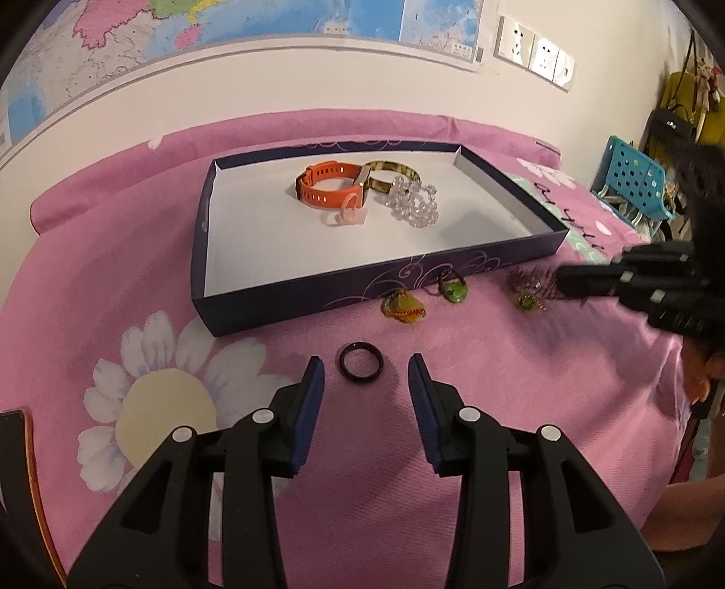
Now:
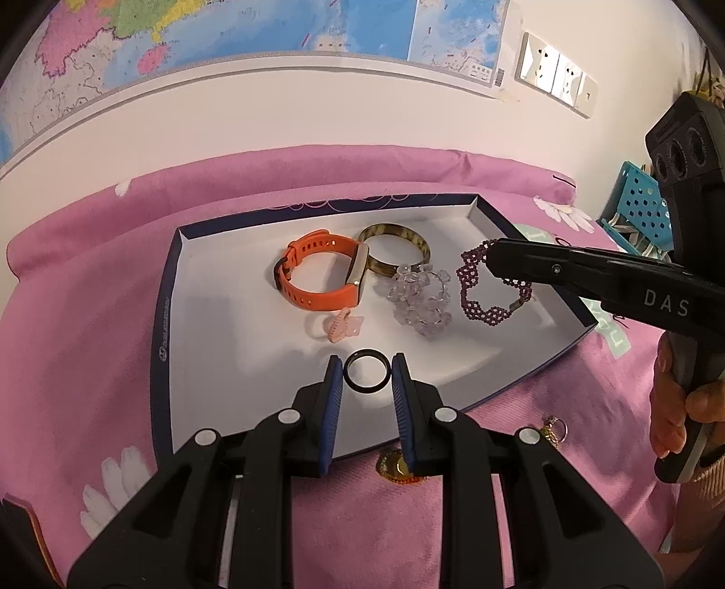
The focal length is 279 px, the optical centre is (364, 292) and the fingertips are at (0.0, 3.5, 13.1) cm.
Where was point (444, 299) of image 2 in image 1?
[432, 204]
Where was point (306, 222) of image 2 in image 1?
[319, 157]
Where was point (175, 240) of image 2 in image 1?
[211, 168]
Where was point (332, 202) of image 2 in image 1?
[339, 143]
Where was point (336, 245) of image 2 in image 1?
[344, 172]
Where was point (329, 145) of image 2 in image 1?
[335, 109]
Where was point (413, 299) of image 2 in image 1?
[406, 203]
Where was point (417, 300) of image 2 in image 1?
[409, 201]
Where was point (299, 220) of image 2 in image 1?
[313, 156]
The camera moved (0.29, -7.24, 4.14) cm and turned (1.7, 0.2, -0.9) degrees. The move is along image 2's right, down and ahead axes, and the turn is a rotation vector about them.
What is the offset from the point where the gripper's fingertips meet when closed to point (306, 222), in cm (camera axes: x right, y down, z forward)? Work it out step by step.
Same point in image 1: (319, 157)
Lens distortion: too large to triangulate
Estimated depth ≈ 22.2 cm
Right of the camera ≈ -4.8 cm
Down from the camera ≈ -5.8 cm
From the fingertips = (right, down, depth) − fingertips = (-4.8, -5.8, 22.2) − (0.0, 3.5, 13.1) = (-4.8, -9.3, 9.1) cm
Between the fingers? no
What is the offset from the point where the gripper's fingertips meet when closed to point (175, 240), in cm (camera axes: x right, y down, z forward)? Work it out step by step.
Same point in image 1: (211, 168)
Lens distortion: too large to triangulate
Estimated depth ≈ 17.3 cm
Right of the camera ≈ -14.3 cm
Down from the camera ≈ -4.0 cm
From the fingertips = (right, down, depth) − fingertips = (-14.3, -4.0, 17.3) − (0.0, 3.5, 13.1) = (-14.3, -7.5, 4.2) cm
Between the fingers? no
